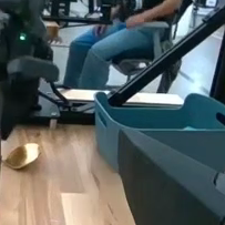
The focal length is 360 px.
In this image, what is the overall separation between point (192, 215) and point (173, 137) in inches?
17.17

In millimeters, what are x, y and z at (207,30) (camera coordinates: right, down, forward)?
(157, -141, 649)

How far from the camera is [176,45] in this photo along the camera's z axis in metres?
0.652

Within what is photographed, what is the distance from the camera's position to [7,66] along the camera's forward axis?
43.9 cm

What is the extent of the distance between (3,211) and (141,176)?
14.00 inches

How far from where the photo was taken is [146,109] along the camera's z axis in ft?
2.144

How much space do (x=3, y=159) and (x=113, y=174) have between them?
0.157 m

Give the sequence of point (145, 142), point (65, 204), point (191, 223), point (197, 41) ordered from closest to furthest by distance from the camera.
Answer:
point (191, 223) < point (145, 142) < point (65, 204) < point (197, 41)

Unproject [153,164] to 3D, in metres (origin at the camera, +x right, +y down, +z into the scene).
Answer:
(0.009, 0.012, 0.088)

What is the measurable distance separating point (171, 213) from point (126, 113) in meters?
0.555

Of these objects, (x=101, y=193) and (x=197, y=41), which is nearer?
(x=101, y=193)

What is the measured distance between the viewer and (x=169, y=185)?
0.270ft

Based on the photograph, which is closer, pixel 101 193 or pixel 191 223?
pixel 191 223

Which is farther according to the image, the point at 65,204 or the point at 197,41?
the point at 197,41

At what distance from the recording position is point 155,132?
0.495 metres

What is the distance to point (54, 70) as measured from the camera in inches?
16.77

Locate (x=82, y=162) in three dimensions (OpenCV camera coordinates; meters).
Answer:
(-0.046, 0.073, 0.541)

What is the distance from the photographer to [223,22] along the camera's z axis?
2.133 feet

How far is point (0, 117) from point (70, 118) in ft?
0.701

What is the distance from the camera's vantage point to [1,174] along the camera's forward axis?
47.2 cm

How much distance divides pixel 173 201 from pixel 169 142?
1.417 ft

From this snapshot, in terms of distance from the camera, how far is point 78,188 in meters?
0.478

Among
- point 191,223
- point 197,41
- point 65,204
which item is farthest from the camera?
point 197,41
